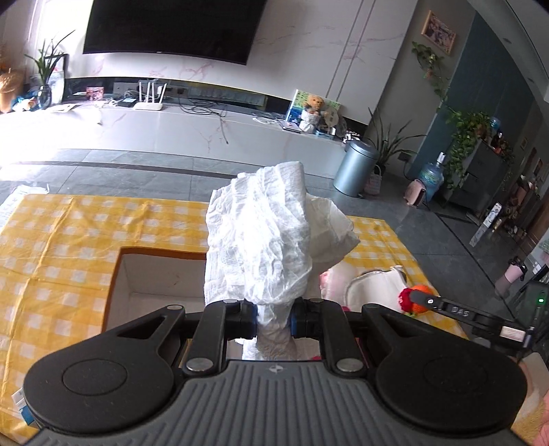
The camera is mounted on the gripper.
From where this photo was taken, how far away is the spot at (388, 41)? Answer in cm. 149.6 cm.
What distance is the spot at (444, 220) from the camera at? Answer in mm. 2193 mm.
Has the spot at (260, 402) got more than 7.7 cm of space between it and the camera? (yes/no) No.
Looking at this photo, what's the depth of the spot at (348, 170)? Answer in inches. 70.3 in.
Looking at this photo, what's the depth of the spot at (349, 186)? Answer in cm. 182.7 cm.
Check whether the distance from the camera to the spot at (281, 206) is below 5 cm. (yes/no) No.
